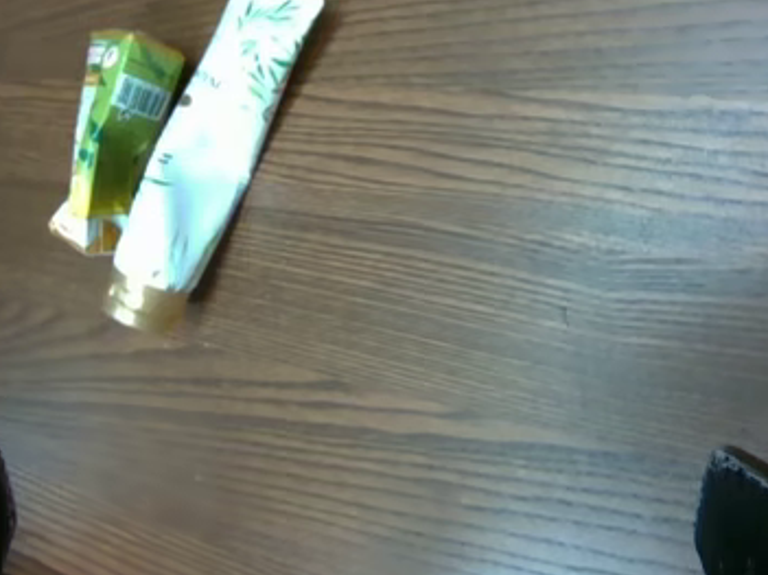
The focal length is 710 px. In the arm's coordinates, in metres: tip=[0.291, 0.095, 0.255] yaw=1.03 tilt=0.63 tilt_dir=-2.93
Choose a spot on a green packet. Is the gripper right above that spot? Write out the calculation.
Green packet: at (134, 64)
Where the gripper would land: (603, 306)
Gap right in the image ≈ -0.254 m
Gap up in the image ≈ 0.131 m
Image right, in the arm's axes = (cos(yaw), sin(yaw)) = (cos(1.03), sin(1.03)) = (0.515, 0.857)
Image up, in the arm's axes = (-sin(yaw), cos(yaw)) = (-0.857, 0.515)
Move = gap right · image right + gap up · image up = -0.254 · (0.515, 0.857) + 0.131 · (-0.857, 0.515) = (-0.243, -0.150) m
Target = tip + move = (0.291, 0.095) + (-0.243, -0.150) = (0.048, -0.055) m
Distance to move = √((-0.243)² + (-0.150)²) = 0.286 m
Lined up (within 0.02 m)? 0.286 ≥ 0.02, so no
